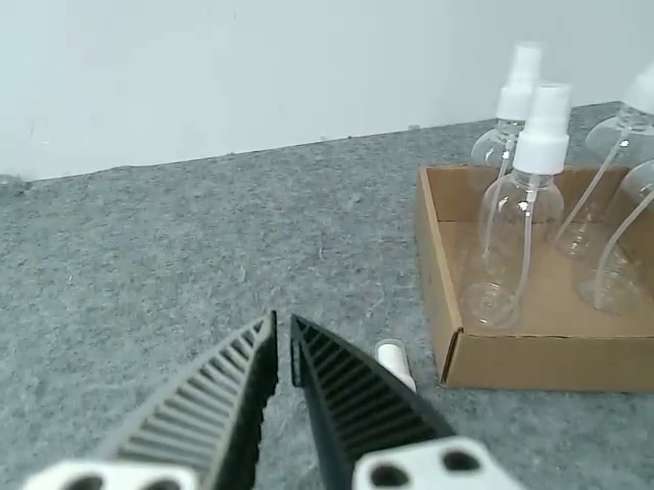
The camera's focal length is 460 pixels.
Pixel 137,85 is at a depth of 387 mm.
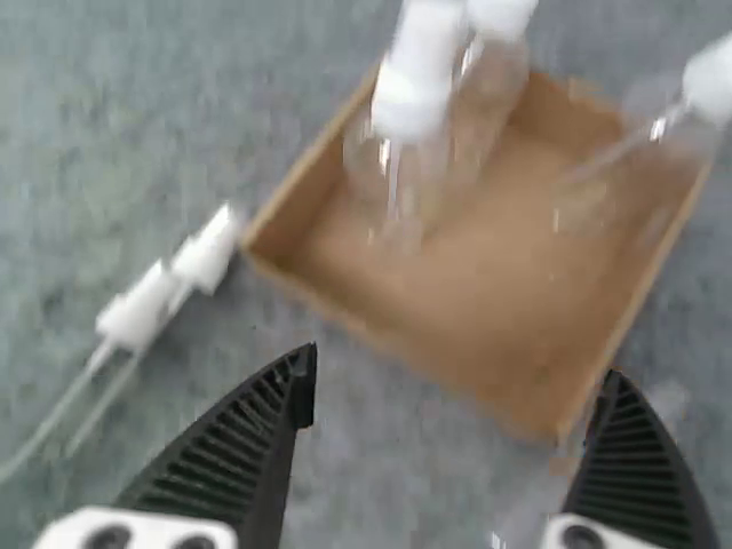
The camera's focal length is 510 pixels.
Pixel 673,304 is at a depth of 321 mm.
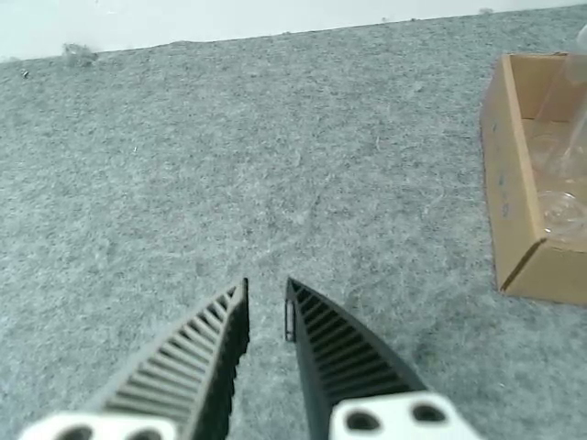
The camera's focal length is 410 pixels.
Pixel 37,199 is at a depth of 322 mm.
